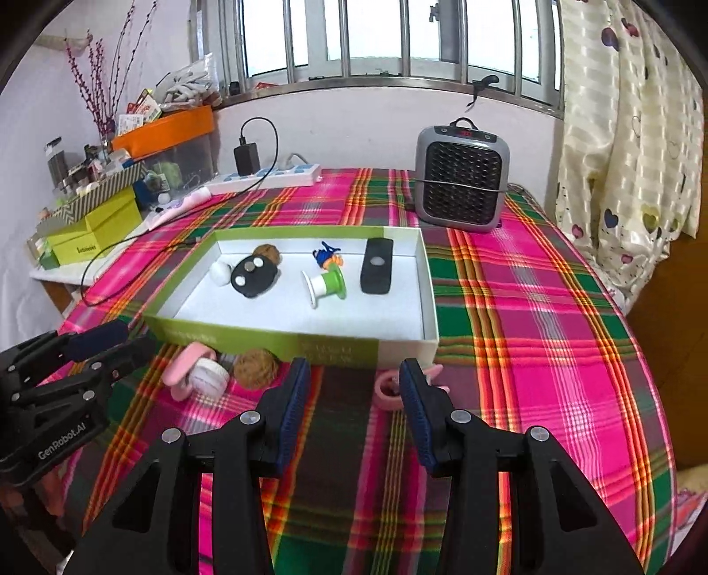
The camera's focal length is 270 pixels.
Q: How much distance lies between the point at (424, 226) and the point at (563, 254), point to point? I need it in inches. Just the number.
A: 8.1
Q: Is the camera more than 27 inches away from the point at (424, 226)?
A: No
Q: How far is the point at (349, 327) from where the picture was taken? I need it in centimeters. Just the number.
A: 21.7
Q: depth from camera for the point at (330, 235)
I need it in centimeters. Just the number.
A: 27.9
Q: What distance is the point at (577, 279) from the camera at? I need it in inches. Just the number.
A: 9.9
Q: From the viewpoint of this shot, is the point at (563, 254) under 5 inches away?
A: No
